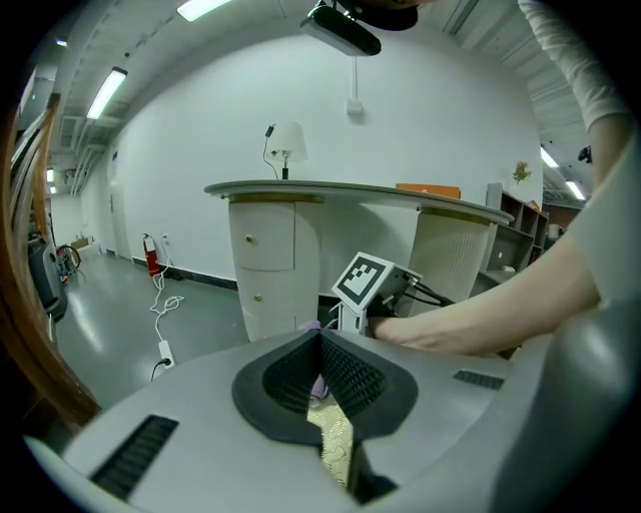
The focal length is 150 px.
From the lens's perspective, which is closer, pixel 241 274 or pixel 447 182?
pixel 241 274

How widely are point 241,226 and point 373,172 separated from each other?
30.76 inches

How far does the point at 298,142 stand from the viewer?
637mm

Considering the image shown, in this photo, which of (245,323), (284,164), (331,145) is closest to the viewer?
(245,323)

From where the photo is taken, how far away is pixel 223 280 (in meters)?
1.166

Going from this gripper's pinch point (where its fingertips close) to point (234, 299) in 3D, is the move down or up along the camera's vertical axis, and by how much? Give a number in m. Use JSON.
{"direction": "down", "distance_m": 0.284}

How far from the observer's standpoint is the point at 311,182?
34.9cm

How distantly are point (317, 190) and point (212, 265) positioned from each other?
1229mm

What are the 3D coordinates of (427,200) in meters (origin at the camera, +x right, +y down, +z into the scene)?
(0.281, -0.143, 0.334)

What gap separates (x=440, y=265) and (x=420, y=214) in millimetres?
208

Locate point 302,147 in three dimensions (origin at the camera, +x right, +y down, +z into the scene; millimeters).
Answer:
(-82, -543, 665)

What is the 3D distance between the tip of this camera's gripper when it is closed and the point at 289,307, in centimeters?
49.6

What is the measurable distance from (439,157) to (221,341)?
1701 mm

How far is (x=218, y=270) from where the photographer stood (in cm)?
115.6

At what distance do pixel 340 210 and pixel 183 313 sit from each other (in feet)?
4.197

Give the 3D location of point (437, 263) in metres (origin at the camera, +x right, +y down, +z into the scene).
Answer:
(0.397, 0.024, 0.436)

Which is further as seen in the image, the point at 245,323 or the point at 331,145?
the point at 331,145

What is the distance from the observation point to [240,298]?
22.85 inches

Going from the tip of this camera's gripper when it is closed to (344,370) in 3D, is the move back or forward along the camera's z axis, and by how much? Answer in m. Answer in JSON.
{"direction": "back", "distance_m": 0.038}

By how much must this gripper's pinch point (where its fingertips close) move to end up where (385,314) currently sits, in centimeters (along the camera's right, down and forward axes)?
(8.0, 2.4, 7.6)

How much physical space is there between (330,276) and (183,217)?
4.464 ft

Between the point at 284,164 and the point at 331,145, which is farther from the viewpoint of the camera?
the point at 331,145

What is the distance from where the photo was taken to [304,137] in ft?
2.597

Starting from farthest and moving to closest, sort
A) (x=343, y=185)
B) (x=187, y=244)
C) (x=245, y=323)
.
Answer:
(x=187, y=244) > (x=245, y=323) > (x=343, y=185)

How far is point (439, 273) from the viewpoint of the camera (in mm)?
434

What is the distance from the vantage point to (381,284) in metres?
0.160

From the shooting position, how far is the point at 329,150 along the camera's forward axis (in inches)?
31.54
